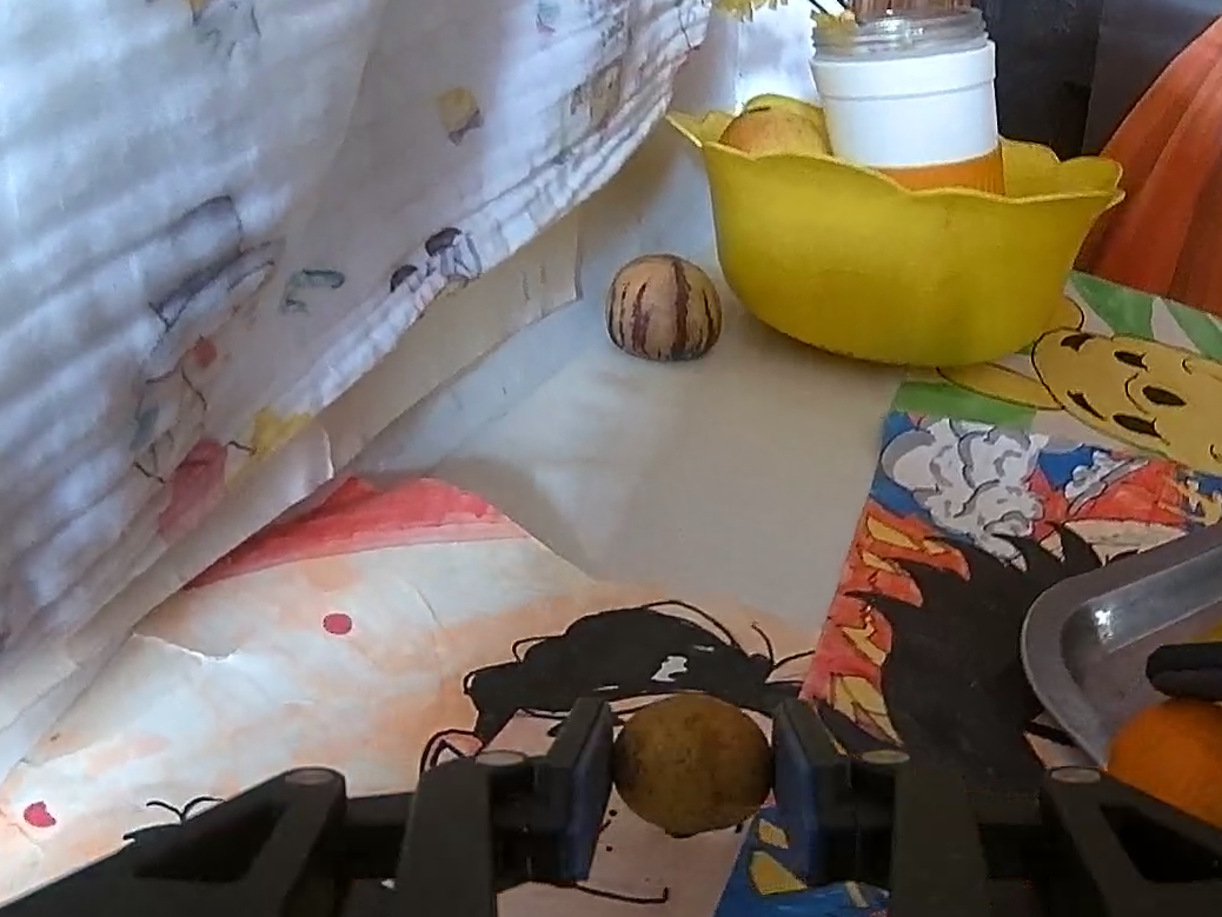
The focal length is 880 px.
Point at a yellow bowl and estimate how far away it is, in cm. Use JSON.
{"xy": [850, 264], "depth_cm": 34.3}
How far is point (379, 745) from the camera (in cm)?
19.5
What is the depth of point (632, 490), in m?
0.302
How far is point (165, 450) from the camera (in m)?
0.147
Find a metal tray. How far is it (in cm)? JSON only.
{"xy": [1093, 630], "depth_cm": 23.5}
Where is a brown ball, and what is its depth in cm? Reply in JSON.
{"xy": [686, 758], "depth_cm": 14.3}
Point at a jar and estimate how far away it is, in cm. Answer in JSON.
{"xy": [909, 82], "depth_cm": 32.1}
